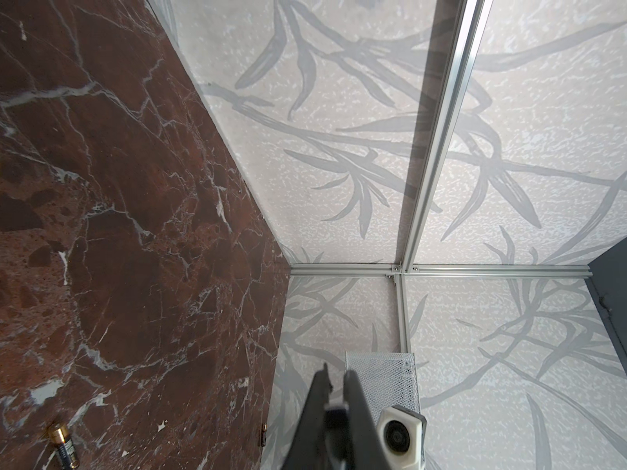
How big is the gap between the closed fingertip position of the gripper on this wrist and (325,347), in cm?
77.1

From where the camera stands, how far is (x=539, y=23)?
31.9cm

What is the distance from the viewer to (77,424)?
253 mm

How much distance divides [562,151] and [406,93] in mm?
332

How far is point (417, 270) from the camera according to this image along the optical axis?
85.1 cm

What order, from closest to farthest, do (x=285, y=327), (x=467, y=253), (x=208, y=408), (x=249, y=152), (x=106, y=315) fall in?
(x=106, y=315) → (x=208, y=408) → (x=249, y=152) → (x=467, y=253) → (x=285, y=327)

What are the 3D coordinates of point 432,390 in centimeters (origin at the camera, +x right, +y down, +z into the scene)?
(33.1, 40.2, 70.5)

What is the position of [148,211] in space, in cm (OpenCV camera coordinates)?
(-19.0, -2.6, 32.7)

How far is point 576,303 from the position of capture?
734 mm

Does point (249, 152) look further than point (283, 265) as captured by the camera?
No

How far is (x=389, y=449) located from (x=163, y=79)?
44.9cm

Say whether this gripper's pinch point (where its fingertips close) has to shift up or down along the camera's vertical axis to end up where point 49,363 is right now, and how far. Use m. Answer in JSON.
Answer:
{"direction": "down", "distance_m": 0.046}

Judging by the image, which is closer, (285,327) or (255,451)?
(255,451)

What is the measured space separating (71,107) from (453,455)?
0.92 m

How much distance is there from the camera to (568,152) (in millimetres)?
463

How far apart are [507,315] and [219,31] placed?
0.95 meters

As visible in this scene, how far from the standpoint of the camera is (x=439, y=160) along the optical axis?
1.550 ft

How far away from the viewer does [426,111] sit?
43.9 cm

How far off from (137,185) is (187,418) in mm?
304

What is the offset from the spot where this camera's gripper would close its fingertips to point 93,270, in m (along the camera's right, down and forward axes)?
(-0.211, -0.020, 0.172)

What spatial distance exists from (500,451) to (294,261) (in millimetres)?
743

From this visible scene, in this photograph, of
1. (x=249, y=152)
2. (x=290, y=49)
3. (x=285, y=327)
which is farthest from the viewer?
(x=285, y=327)

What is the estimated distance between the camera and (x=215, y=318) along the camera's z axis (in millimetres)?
460

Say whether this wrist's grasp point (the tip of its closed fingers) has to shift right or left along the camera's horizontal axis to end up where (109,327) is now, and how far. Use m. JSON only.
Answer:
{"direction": "left", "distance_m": 0.208}

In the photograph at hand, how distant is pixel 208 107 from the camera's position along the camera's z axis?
0.48 m

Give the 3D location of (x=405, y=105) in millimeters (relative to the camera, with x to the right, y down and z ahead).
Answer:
(157, -206, 434)
